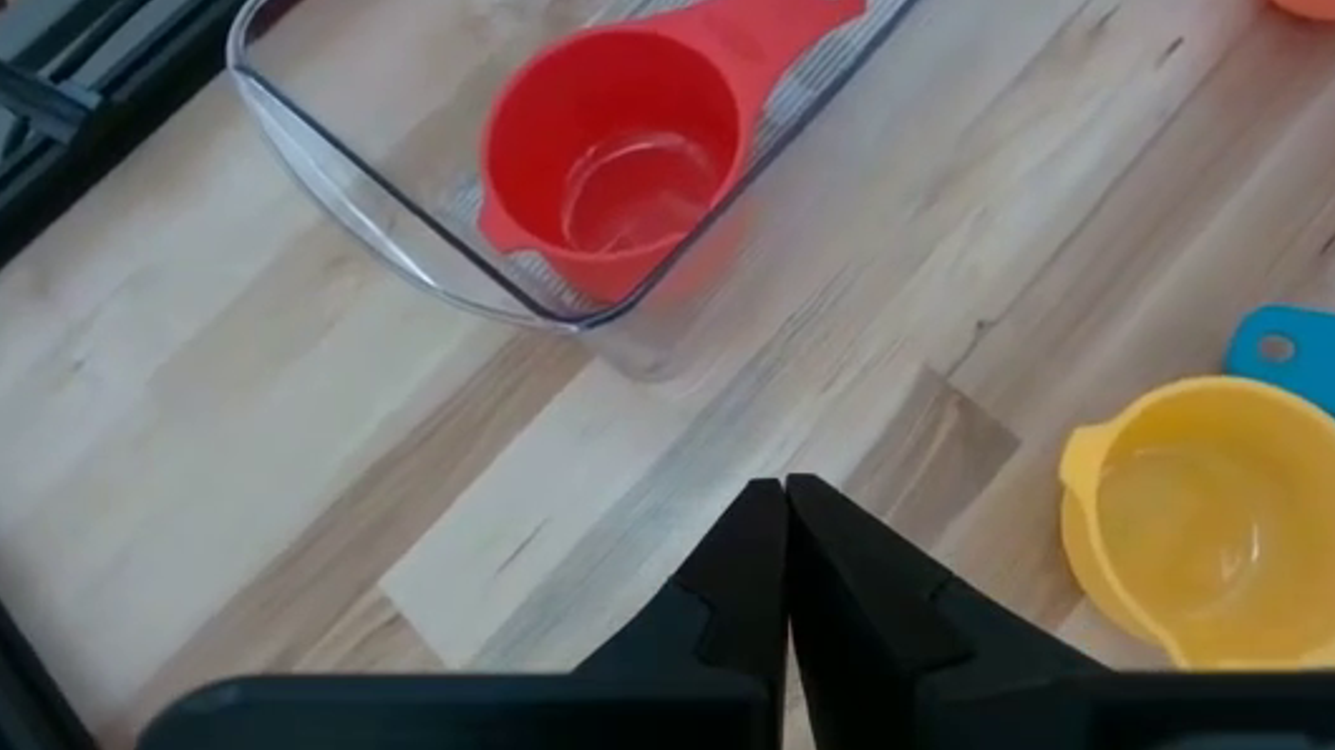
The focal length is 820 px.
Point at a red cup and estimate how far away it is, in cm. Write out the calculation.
Pixel: (623, 124)
Edge pixels: (589, 31), (737, 178)
Apparent size = sqrt((737 - 589)^2 + (178 - 31)^2) = 209 px
True size ≈ 7.3 cm
Distance = focal length * true size / apparent size = 820 * 7.3 / 209 = 28.6 cm
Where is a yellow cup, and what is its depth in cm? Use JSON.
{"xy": [1260, 552], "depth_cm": 24.8}
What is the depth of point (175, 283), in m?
0.331
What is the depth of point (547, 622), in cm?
27.3
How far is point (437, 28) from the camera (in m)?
0.352
